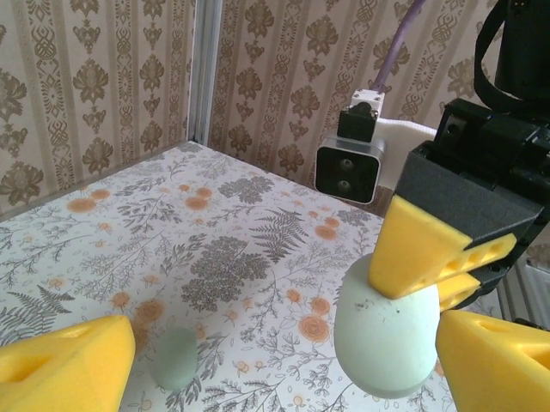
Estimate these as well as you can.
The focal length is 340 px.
[request] please estimate depth for the blurred likely earbud at 176,360
I need it in centimetres.
[reply] 33.6 centimetres.
[request] How far does the pale green charging case at 384,338 lie from the point of view of this shot? I need it in centimetres.
[reply] 12.8 centimetres.
[request] What is the depth value of point 499,358? I need it in centimetres.
[reply] 6.6 centimetres.
